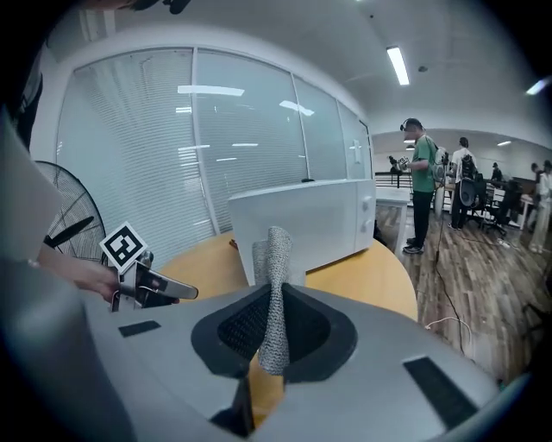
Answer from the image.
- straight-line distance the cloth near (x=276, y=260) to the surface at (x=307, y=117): 1786 millimeters.
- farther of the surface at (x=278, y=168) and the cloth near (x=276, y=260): The surface at (x=278, y=168).
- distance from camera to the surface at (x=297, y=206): 310 millimeters.
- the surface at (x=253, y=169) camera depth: 1016 millimeters.
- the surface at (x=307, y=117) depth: 1310 millimeters.
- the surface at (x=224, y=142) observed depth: 842 millimeters.
